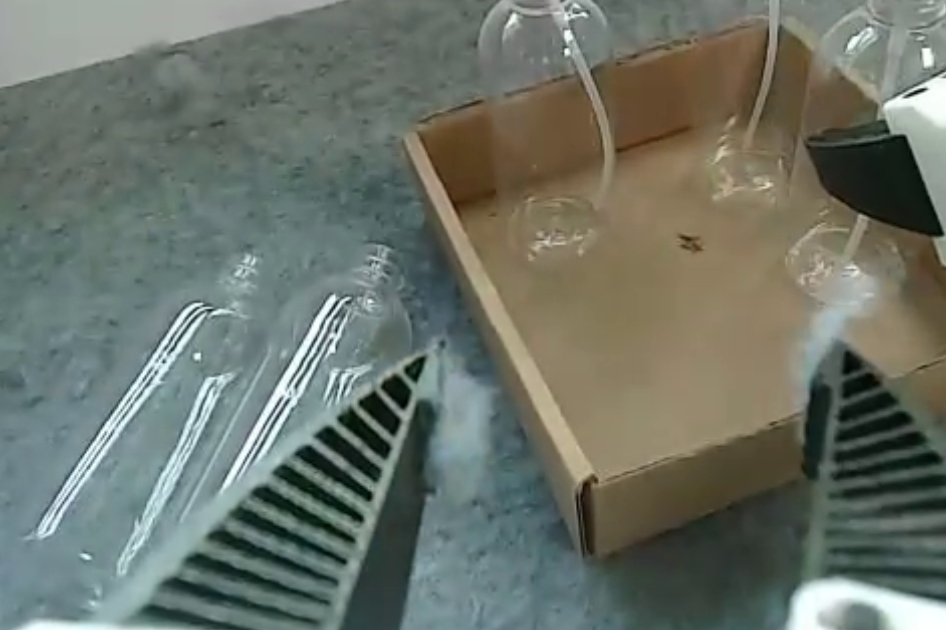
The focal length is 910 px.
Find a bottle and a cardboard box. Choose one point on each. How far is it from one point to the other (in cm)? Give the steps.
Bottle: at (543, 37), depth ≈ 26.3 cm
Cardboard box: at (645, 358), depth ≈ 29.1 cm
Offset in the image plane ≈ 10.3 cm
Depth offset = 29.1 − 26.3 = 2.8 cm
Straight-line distance = √(offset in the image plane² + depth offset²) = √(10.3² + 2.8²) = 10.7 cm
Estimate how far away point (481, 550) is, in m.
0.25
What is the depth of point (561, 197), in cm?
33.1
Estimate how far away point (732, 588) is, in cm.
23.8
